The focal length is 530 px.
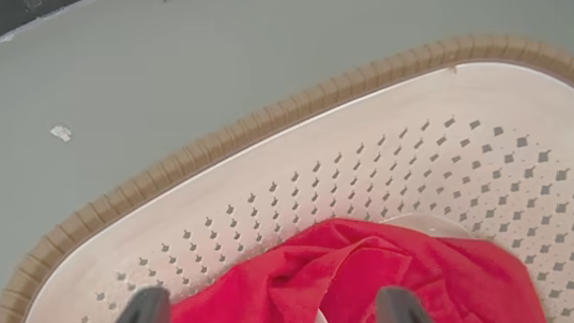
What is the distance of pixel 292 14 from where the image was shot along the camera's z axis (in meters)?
0.457

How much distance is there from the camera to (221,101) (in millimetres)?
417

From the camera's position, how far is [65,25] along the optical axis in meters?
0.444

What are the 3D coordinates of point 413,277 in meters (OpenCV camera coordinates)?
(0.070, 0.064, 0.285)

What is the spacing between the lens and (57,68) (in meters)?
0.425

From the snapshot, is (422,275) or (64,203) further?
(64,203)

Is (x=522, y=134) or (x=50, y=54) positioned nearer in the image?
(x=522, y=134)

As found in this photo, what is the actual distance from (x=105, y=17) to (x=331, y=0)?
0.188m

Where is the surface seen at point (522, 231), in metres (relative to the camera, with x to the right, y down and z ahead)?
(0.125, 0.037, 0.278)

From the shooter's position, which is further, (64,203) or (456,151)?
(64,203)

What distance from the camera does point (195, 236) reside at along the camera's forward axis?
265 mm

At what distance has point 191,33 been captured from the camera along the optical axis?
44.4 centimetres

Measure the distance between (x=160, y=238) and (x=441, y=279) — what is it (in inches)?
5.94

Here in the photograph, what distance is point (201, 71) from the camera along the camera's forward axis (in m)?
0.429

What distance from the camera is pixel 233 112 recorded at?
0.414 m

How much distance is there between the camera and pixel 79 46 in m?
0.435

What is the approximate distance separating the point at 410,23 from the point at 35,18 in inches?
12.19

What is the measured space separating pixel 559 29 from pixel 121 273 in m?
0.409

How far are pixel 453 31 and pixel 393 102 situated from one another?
236 mm

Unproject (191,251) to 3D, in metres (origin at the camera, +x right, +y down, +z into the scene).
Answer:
(-0.050, 0.047, 0.273)

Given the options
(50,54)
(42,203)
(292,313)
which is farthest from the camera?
(50,54)

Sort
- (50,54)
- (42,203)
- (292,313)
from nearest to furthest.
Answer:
(292,313), (42,203), (50,54)

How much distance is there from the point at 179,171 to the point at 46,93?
0.808 ft
